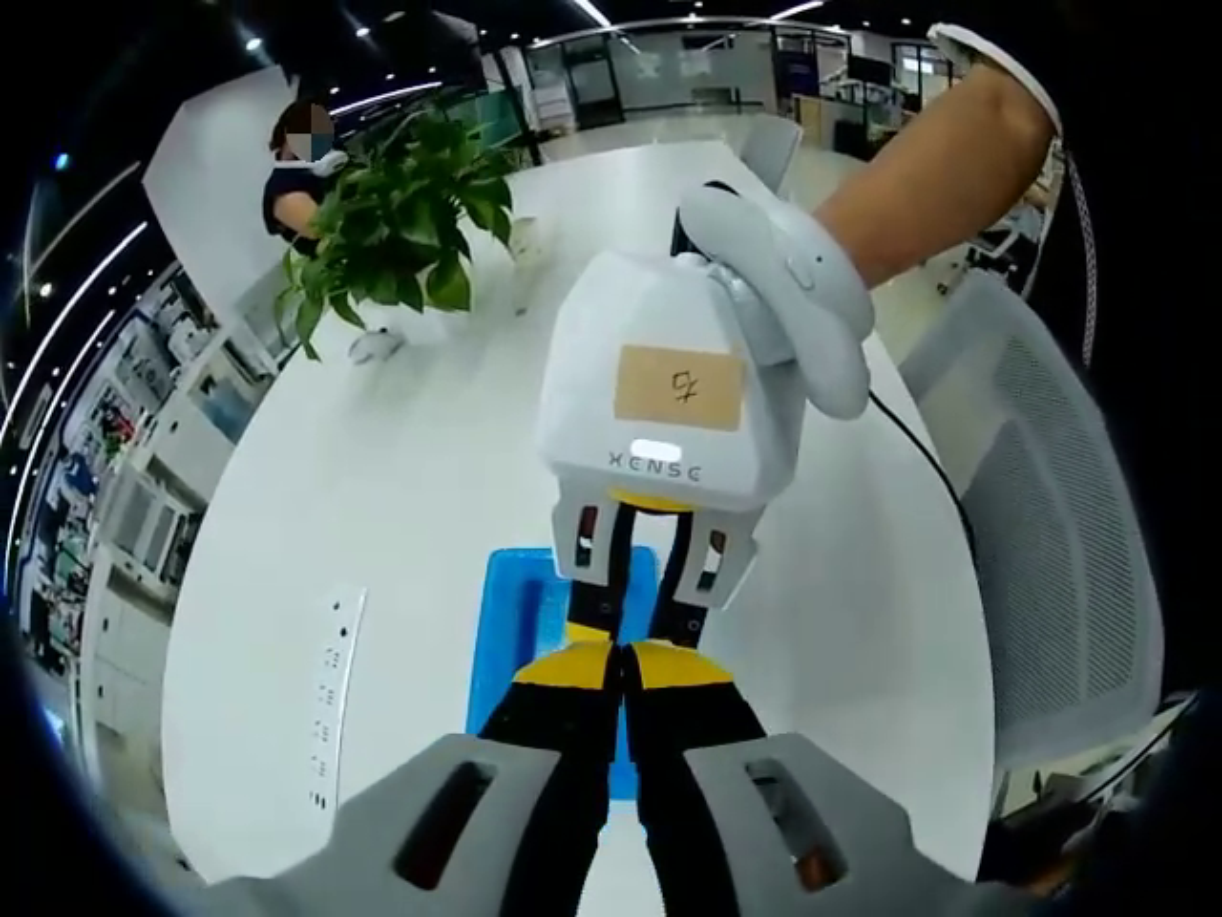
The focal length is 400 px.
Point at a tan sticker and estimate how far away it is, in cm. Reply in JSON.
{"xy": [663, 386], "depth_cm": 8.2}
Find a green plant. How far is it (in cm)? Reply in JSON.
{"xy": [392, 211], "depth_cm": 34.3}
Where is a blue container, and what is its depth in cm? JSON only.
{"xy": [524, 610], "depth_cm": 29.9}
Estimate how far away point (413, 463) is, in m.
0.424
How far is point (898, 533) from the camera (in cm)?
27.6
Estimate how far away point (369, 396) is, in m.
0.530
